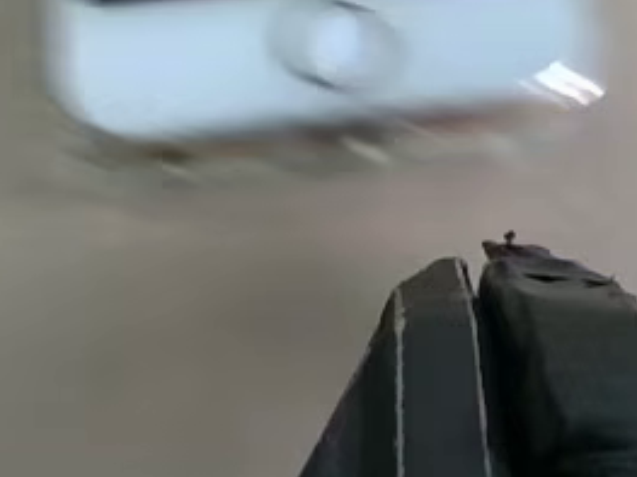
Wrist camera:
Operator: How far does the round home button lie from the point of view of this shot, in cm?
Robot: Roughly 10.5 centimeters.
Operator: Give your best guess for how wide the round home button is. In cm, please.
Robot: Roughly 1.3 centimeters.
